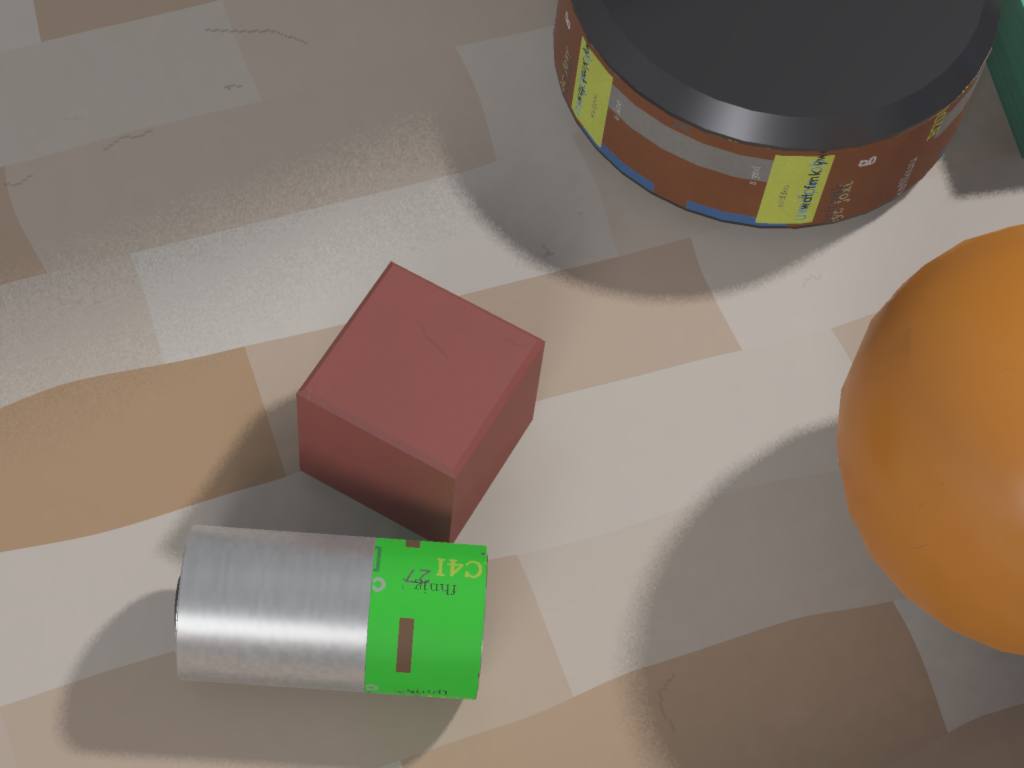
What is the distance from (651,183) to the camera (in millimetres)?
404

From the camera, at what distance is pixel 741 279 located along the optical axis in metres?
0.40

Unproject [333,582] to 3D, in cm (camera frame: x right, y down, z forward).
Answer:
(-2.9, 3.2, 33.9)

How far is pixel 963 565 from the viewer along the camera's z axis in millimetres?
329

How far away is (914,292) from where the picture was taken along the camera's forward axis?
0.34 meters

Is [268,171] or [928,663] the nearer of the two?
[928,663]

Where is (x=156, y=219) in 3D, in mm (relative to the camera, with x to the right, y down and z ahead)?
(-69, -32, 402)

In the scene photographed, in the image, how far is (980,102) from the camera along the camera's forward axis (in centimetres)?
42.9

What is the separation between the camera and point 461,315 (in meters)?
0.36

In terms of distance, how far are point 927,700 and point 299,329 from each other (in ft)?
0.44

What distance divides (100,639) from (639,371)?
11.1 centimetres

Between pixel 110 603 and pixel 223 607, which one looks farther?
pixel 110 603

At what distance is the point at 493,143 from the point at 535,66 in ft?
0.07

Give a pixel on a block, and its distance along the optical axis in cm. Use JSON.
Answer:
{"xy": [418, 404], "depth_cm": 35.1}

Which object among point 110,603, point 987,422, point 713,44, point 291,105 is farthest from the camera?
point 291,105

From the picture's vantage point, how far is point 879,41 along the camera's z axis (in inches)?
15.35

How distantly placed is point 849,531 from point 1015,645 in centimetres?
4.7

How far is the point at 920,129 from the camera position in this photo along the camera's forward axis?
38.9cm
